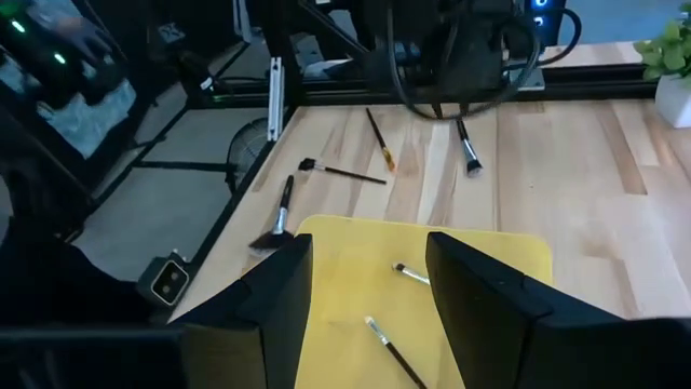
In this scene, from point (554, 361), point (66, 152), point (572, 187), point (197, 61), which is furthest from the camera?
point (66, 152)

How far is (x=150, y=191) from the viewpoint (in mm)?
2059

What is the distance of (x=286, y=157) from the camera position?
60.7cm

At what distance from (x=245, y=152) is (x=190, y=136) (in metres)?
1.314

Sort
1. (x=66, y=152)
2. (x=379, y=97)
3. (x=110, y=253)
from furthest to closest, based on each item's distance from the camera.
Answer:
(x=66, y=152) > (x=110, y=253) > (x=379, y=97)

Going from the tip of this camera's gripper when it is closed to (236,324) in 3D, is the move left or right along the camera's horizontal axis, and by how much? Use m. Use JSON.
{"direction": "left", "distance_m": 0.028}

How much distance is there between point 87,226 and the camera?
1.956 meters

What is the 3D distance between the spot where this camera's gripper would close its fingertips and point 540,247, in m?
0.276

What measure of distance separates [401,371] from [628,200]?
334 mm

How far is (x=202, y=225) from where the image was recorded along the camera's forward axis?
5.805ft

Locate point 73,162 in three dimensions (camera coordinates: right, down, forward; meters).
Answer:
(-1.537, -0.165, 1.981)

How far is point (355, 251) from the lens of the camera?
16.88 inches

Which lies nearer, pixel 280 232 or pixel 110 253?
pixel 280 232

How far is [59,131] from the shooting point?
1.912 m

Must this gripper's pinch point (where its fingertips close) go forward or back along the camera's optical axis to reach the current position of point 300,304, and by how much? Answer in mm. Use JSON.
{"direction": "back", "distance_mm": 23}

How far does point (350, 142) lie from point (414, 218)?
0.665ft

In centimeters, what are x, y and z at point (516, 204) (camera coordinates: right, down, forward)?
(21.8, 1.6, 44.1)

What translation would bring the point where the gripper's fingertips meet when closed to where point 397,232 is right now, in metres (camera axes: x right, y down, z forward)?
(0.048, 0.026, 0.272)

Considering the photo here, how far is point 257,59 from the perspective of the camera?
306.9cm

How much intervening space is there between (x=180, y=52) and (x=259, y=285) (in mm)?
781

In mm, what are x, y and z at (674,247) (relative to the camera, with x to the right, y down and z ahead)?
(344, 59, 362)

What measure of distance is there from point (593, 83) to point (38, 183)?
2.394 m

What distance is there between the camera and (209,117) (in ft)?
8.403

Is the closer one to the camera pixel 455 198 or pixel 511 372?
pixel 511 372

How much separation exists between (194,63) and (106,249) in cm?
149.9

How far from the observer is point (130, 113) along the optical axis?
2.503 meters
